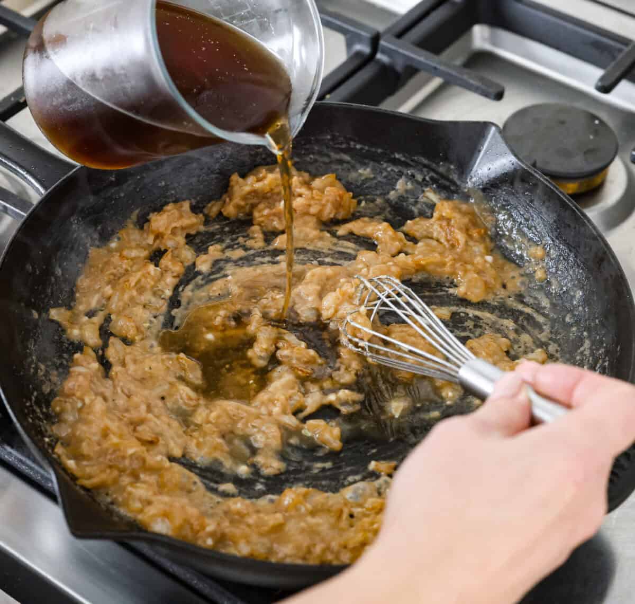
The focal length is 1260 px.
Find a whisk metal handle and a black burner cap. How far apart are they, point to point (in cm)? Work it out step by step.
Whisk metal handle: pixel (486, 381), depth ≈ 52.3 cm
Black burner cap: pixel (561, 140), depth ≈ 71.6 cm
Offset across the image ≈ 14.2 cm
Depth offset = 71.6 − 52.3 = 19.3 cm
Total distance = √(offset across the image² + depth offset²) = √(14.2² + 19.3²) = 24.0 cm
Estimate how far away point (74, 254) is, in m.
0.668
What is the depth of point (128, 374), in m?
0.630
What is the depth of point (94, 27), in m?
0.556
